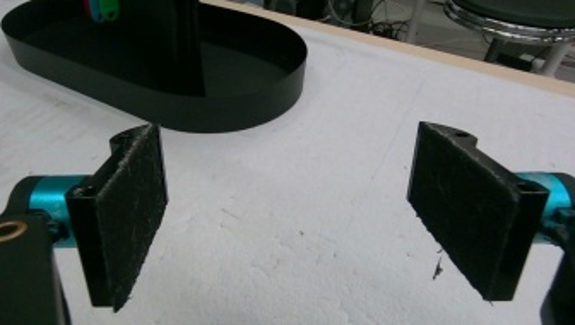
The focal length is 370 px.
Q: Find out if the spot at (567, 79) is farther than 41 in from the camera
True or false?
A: True
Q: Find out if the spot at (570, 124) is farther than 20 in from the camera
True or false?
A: False
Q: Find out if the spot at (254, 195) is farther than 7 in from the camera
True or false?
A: True
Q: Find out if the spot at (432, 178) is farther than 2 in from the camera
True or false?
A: True
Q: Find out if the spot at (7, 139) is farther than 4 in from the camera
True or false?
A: True
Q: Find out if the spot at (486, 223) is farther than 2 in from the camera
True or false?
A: True
